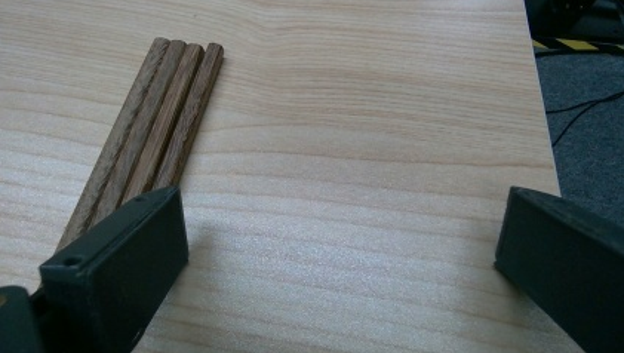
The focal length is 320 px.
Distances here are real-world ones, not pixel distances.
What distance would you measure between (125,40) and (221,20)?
0.139ft

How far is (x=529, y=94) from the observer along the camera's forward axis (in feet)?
0.41

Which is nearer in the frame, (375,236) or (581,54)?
(375,236)

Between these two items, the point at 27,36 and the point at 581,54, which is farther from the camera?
the point at 581,54

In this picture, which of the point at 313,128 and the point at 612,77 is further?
the point at 612,77

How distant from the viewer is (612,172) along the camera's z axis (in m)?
0.77

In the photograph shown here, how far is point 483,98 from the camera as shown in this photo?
0.405ft

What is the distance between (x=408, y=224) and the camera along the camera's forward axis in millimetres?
101

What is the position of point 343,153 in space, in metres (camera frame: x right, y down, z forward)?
(0.011, -0.008, 0.113)

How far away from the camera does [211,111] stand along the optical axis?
4.77 inches

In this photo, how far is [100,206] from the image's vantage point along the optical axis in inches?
3.84

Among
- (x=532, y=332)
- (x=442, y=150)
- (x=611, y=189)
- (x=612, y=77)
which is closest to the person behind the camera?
(x=532, y=332)

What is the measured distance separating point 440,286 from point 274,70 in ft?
0.32

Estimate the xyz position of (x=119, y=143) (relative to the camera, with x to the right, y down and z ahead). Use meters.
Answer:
(-0.065, -0.011, 0.108)

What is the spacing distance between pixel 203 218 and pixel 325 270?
1.64 inches

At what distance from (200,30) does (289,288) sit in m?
0.12

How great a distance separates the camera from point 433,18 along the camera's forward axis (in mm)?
144

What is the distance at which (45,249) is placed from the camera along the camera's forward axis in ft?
0.32

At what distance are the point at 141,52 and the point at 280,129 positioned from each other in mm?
73

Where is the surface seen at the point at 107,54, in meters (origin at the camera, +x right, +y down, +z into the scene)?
(-0.087, -0.052, 0.135)

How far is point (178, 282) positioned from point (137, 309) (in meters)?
0.03

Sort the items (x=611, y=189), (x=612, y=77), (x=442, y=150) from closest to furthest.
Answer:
(x=442, y=150)
(x=611, y=189)
(x=612, y=77)

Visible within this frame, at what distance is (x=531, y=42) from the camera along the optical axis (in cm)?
13.7
